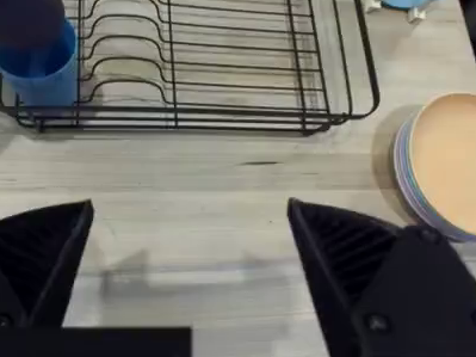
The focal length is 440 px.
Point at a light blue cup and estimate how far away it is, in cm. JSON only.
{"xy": [31, 66], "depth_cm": 42.1}
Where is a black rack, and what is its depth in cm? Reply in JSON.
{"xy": [215, 47], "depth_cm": 55.3}
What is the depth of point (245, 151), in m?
0.520
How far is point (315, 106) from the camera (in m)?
0.552
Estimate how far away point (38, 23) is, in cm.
31.7
